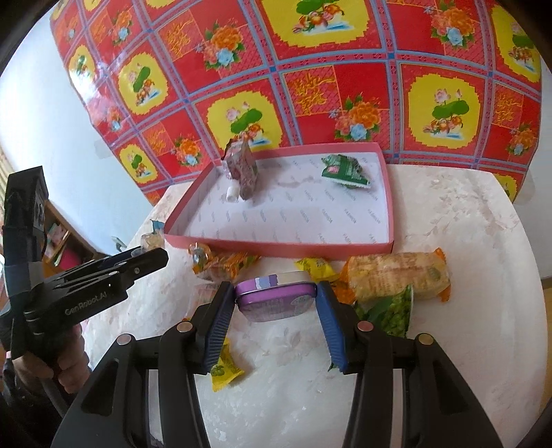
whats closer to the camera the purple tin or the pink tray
The purple tin
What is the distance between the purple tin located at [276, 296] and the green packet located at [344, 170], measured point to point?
6.8 in
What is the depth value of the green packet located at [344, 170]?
8.8 in
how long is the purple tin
1.8 in
